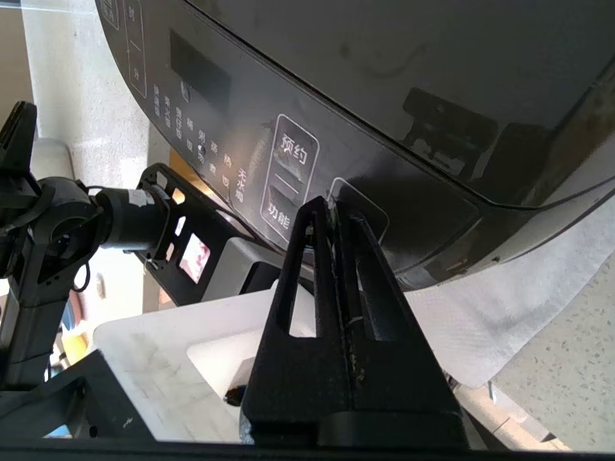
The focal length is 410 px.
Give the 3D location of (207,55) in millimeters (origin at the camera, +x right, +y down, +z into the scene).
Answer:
(-36, -63, 148)

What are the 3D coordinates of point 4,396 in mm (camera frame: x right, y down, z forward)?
(-387, 212, 510)

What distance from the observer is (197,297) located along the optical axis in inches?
21.86

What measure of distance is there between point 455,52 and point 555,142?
0.03 metres

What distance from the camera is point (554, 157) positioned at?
0.278 ft

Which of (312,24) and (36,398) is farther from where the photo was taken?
(36,398)

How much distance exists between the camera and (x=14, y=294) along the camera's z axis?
47.1 cm

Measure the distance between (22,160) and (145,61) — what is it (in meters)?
0.32

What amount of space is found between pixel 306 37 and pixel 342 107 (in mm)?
22

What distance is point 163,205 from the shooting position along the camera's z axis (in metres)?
0.57

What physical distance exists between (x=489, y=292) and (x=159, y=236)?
0.44 m

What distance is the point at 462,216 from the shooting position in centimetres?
10.0

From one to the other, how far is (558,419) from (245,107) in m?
0.32

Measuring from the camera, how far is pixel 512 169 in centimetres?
8.9

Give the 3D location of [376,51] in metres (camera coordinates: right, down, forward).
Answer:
(0.016, -0.043, 0.100)

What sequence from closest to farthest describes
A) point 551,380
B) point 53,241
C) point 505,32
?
point 505,32, point 551,380, point 53,241

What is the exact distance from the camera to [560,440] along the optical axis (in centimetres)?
30.9

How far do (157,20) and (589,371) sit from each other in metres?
0.33

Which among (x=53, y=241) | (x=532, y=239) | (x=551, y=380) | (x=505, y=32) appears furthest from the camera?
(x=53, y=241)

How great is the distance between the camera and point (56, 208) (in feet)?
1.48

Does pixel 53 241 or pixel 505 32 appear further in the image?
pixel 53 241

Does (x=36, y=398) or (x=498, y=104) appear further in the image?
(x=36, y=398)

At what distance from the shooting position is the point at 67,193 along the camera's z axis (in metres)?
0.47
